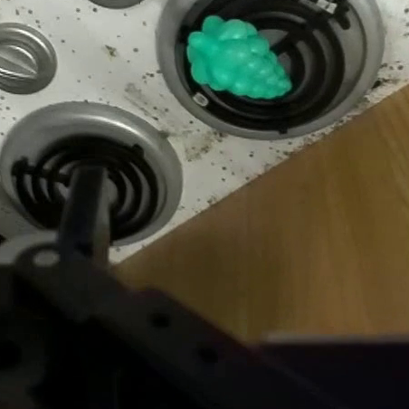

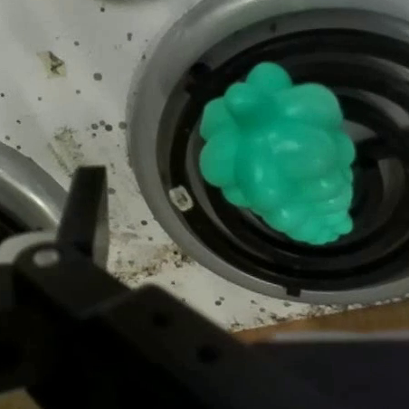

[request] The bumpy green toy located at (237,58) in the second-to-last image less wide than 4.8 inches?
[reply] yes
